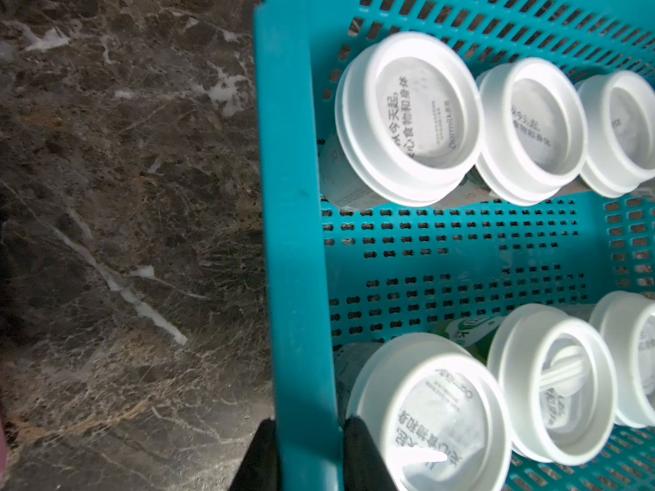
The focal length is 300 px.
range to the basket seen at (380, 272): 8.1 in
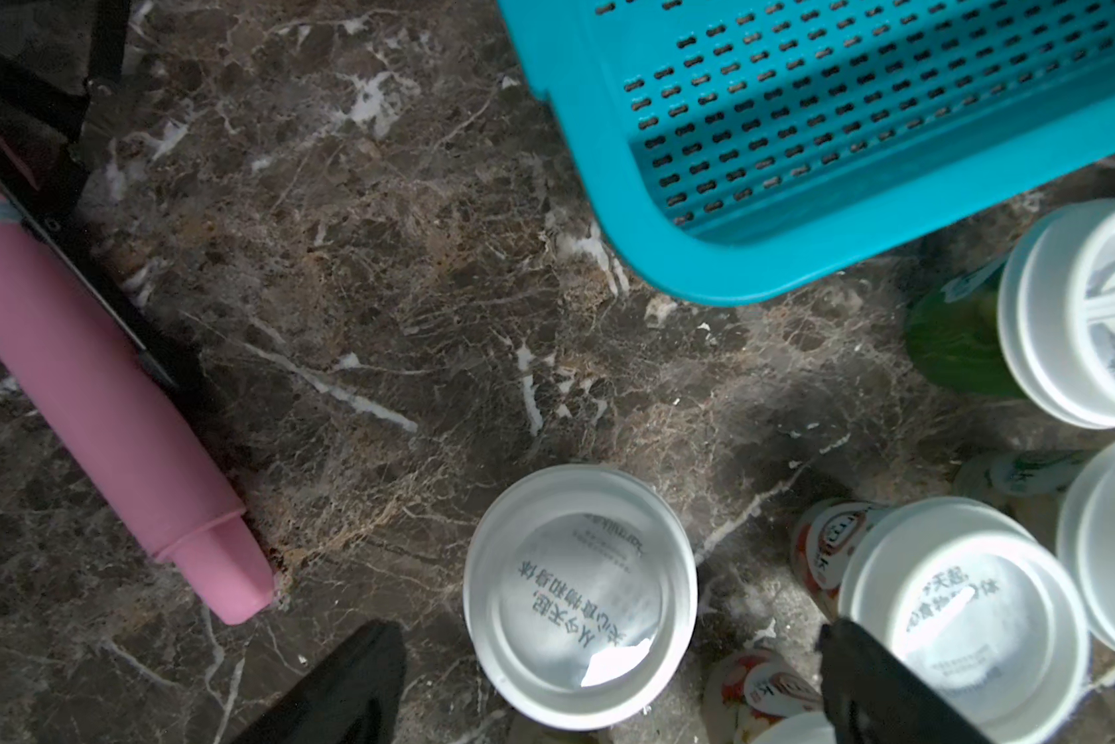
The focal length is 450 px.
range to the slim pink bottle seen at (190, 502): 6.9 in
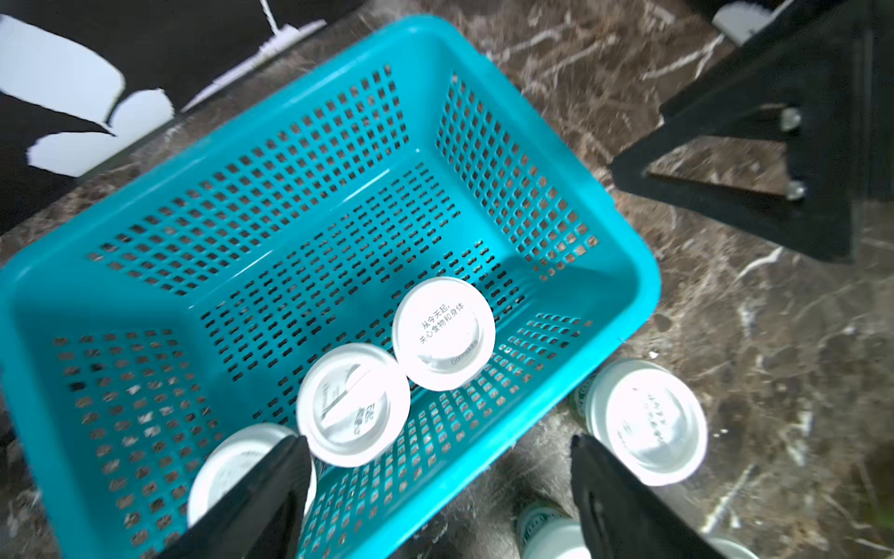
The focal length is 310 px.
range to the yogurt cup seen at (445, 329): 8.6 in
